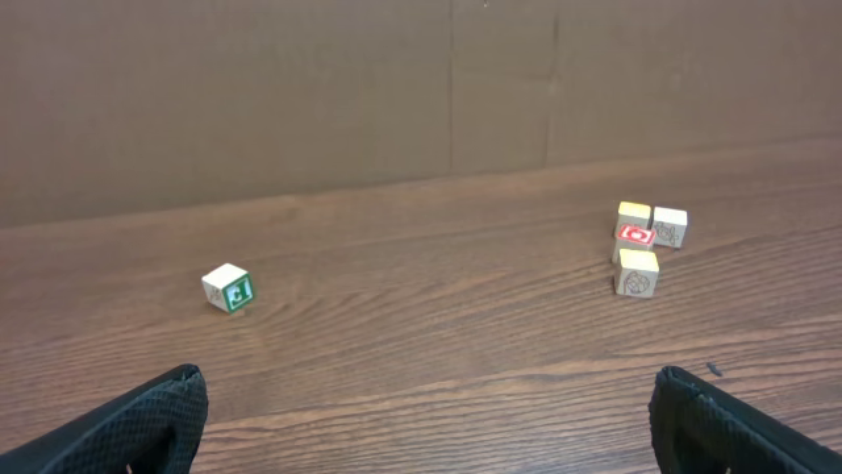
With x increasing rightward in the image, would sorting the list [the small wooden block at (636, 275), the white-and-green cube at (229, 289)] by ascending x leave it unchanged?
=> No
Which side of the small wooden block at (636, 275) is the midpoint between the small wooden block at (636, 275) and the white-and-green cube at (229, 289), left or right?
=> Left
